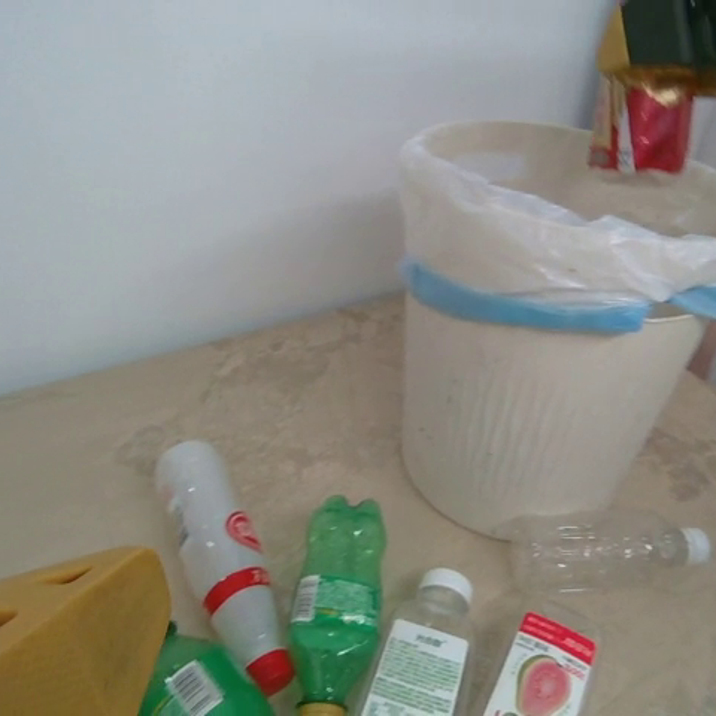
To crop this photo so the ribbed green bottle located at x=334, y=589 stays in but the frosted white bottle located at x=214, y=545 is cut off, which side should I trim from, left or right?
left
Which direction, left or right, do you sweep the frosted white bottle located at x=214, y=545 to get it farther from the gripper, as the camera sees it?
left
If the thin translucent bag located at x=557, y=239 gets towed away from the middle of the image, which side goes first, left or right?
right
